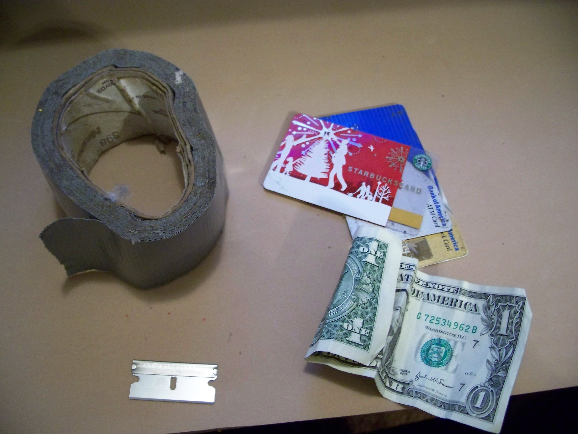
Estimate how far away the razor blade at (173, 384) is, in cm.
28.5
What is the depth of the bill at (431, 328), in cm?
28.7
